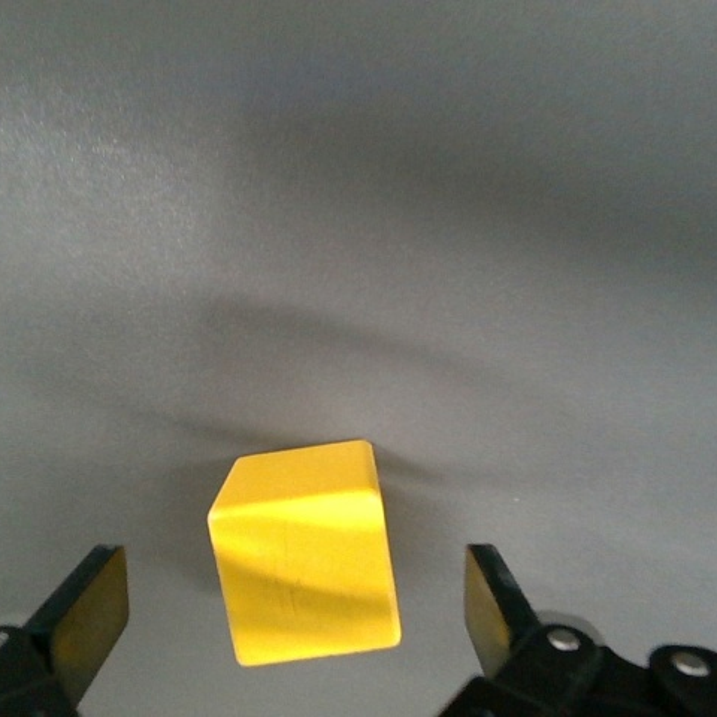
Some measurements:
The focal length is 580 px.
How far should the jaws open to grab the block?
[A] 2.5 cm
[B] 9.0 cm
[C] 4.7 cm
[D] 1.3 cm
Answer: [C] 4.7 cm
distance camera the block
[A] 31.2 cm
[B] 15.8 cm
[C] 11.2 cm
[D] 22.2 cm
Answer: [B] 15.8 cm
